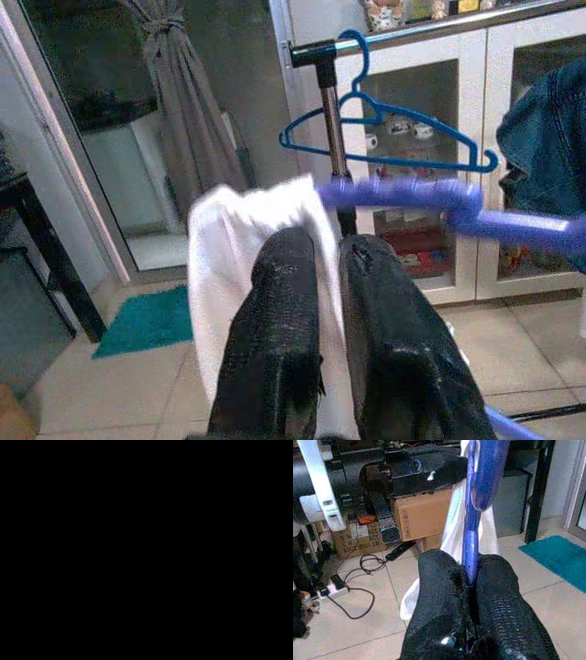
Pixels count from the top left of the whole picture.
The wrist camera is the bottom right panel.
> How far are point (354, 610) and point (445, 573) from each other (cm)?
About 123.1 centimetres, straight-line.
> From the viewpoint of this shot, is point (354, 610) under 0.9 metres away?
no
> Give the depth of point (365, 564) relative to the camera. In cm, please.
The camera is 150.0 centimetres from point (365, 564).
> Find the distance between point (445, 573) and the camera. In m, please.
Around 0.078 metres.
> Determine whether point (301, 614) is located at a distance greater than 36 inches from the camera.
yes
